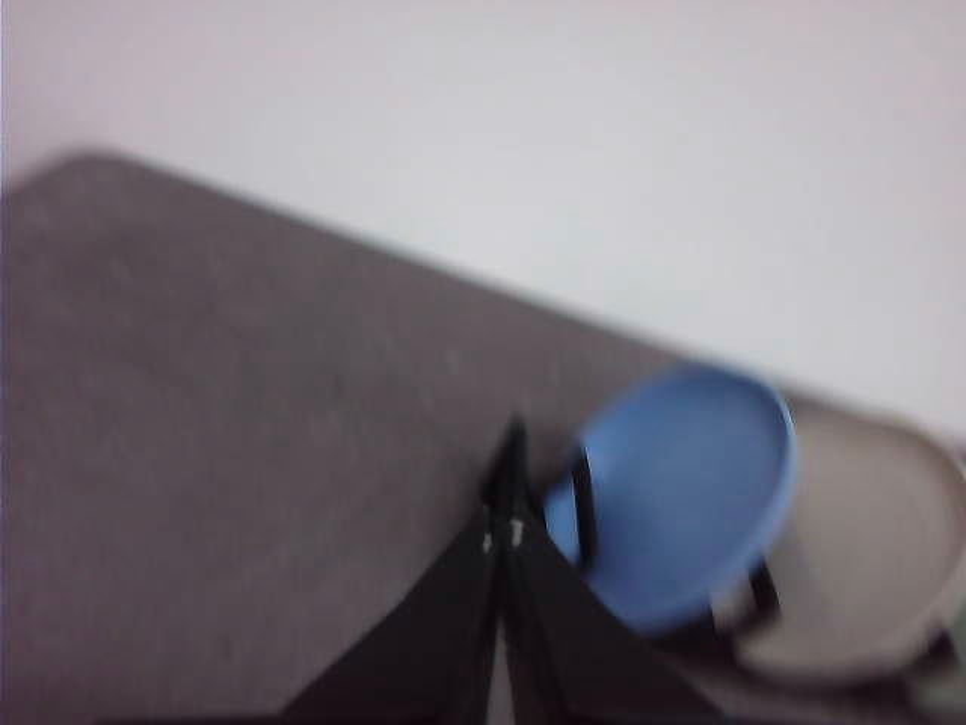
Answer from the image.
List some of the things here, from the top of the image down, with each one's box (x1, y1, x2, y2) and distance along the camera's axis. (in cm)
- blue plate: [545, 367, 795, 634], 46.0 cm
- beige plate: [738, 406, 966, 684], 44.9 cm

